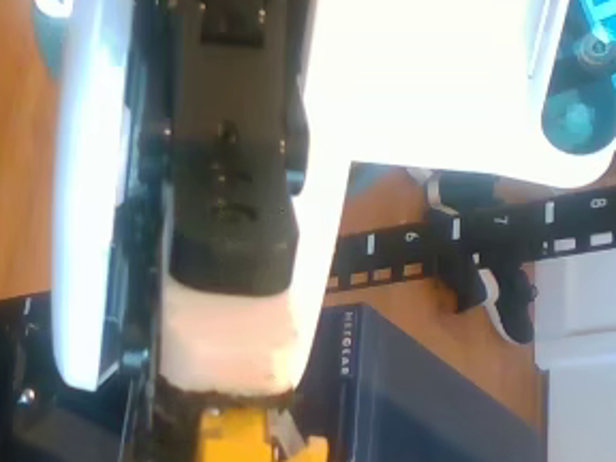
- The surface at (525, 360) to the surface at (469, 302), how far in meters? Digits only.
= 0.46
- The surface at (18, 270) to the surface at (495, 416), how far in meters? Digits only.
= 1.57
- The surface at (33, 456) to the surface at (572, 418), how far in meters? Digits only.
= 2.94
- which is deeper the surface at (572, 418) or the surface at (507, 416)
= surface at (572, 418)
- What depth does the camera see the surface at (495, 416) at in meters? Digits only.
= 0.71
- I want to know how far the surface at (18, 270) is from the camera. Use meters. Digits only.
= 2.17
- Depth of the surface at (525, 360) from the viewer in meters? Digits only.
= 3.61
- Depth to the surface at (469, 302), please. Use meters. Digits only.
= 3.24
